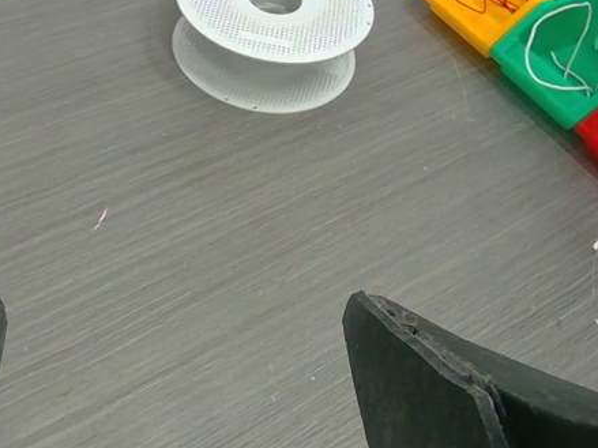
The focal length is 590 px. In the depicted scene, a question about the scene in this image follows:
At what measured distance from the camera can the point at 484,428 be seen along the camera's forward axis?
87 millimetres

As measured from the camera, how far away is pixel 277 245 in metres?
0.50

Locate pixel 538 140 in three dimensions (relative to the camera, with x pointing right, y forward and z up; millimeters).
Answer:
(238, 649, 84)

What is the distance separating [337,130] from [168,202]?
7.52 inches

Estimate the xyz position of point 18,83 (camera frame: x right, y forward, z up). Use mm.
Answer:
(-275, 541, 139)

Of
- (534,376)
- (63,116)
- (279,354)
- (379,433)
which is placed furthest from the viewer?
(63,116)

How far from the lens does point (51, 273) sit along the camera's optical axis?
1.435 ft

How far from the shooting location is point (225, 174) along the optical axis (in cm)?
53.3

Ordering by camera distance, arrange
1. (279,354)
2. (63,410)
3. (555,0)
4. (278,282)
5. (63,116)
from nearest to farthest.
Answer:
(63,410)
(279,354)
(278,282)
(63,116)
(555,0)

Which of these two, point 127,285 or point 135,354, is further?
point 127,285

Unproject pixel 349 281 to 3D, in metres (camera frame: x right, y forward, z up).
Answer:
(0.039, 0.499, -0.047)

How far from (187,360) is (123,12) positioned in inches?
16.15

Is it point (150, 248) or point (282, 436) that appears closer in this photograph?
point (282, 436)

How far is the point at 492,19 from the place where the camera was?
0.68 m

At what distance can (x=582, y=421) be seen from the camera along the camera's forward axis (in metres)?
0.07

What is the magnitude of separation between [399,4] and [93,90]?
1.289ft

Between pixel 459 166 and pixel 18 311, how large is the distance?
426 millimetres

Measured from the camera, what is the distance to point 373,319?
13.0 cm

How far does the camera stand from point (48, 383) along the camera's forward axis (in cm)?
39.0

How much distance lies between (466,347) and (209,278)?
0.38 meters

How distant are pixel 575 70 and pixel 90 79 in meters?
0.54

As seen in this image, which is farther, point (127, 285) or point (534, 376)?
point (127, 285)

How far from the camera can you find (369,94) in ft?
2.09
